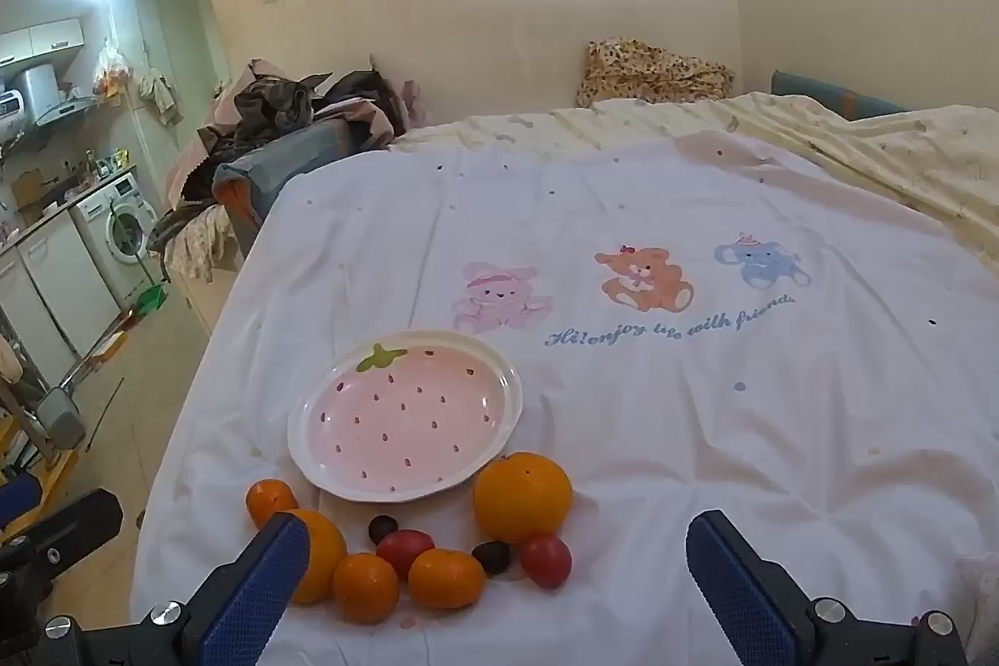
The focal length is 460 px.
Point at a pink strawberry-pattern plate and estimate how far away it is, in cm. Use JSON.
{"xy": [412, 412], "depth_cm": 39.5}
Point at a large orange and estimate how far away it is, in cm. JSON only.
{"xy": [523, 493], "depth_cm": 27.0}
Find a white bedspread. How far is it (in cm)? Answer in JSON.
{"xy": [848, 385], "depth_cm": 30.5}
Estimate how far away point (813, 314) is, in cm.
38.1
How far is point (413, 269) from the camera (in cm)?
56.9
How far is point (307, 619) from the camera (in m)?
0.241
